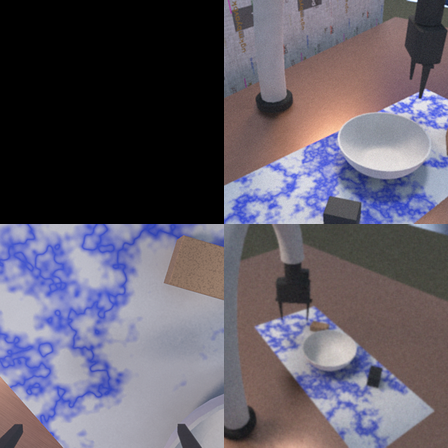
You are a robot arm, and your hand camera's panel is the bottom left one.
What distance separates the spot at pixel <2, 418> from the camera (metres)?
The spot at pixel <2, 418> sits about 0.231 metres away.
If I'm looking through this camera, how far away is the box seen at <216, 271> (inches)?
6.8 inches or so.
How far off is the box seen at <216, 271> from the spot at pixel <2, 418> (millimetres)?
Best guess: 212 millimetres.
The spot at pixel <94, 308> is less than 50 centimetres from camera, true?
Yes
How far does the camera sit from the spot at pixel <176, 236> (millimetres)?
Close to 191 millimetres.
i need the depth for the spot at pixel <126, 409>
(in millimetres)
Estimated at 224 millimetres.
